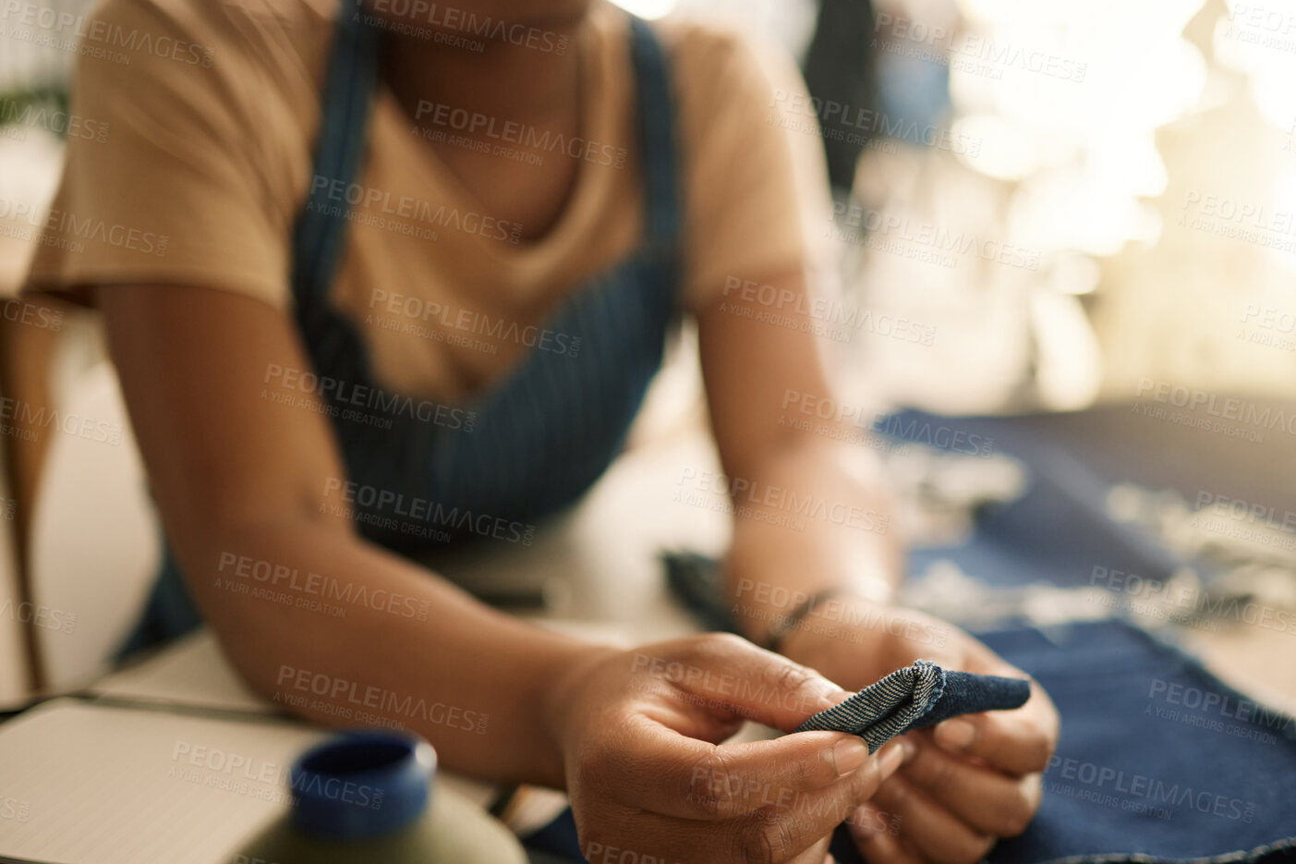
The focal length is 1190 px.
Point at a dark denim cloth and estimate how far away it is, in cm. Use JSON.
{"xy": [1263, 473], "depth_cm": 95.2}
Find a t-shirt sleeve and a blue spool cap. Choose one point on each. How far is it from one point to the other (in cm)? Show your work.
T-shirt sleeve: at (746, 166), depth ≈ 77.7 cm
Blue spool cap: at (361, 784), depth ≈ 30.1 cm
Difference in the image plane ≈ 30.6 cm
Depth difference = 77.7 - 30.1 = 47.6 cm
Total distance = sqrt(difference in the image plane^2 + depth difference^2) = sqrt(30.6^2 + 47.6^2) = 56.6 cm
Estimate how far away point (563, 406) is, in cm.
75.5
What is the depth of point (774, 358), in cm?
75.9
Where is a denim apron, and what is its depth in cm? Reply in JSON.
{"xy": [508, 414], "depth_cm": 73.1}
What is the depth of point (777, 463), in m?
0.74
